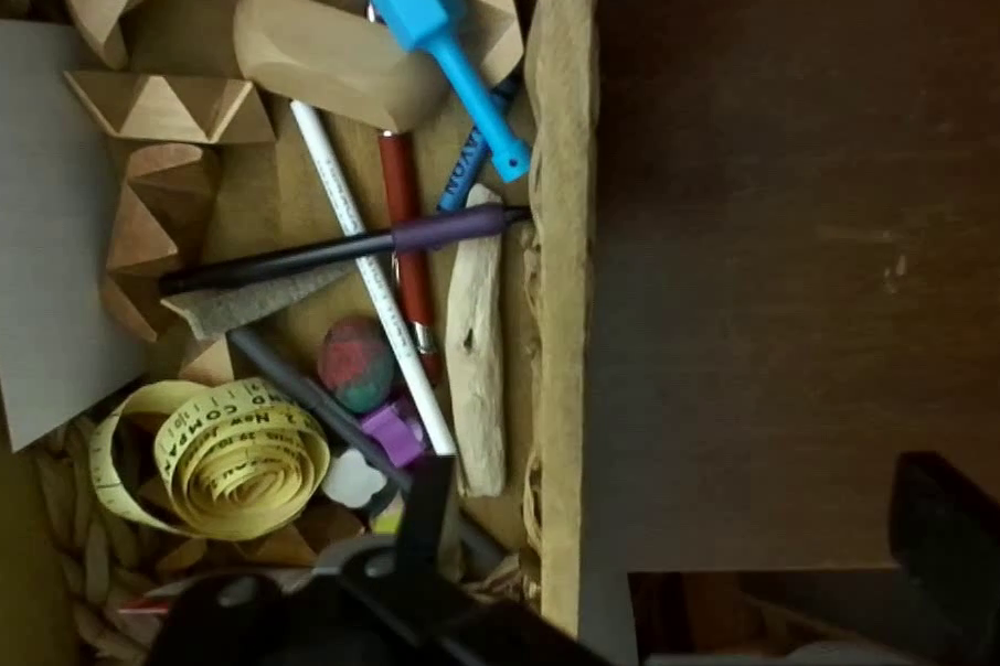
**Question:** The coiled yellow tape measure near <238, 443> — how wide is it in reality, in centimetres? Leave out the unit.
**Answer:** 5.5

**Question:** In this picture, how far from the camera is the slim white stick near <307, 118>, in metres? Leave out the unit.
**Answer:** 0.269

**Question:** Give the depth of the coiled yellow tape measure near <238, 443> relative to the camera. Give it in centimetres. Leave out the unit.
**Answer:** 28.7

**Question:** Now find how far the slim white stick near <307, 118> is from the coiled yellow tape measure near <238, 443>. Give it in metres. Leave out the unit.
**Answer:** 0.115

